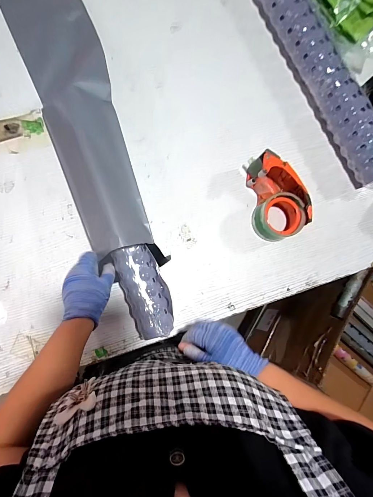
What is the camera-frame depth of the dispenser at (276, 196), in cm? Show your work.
Edges: (267, 149), (281, 240)
Real span across the view ~ 17.6 cm
Span in pixels = sqrt((281 - 267)**2 + (240 - 149)**2) = 92 px
Focal length ~ 270 px
Depth = focal length * real span / span in pixels = 270 * 17.6 / 92 = 51.7 cm
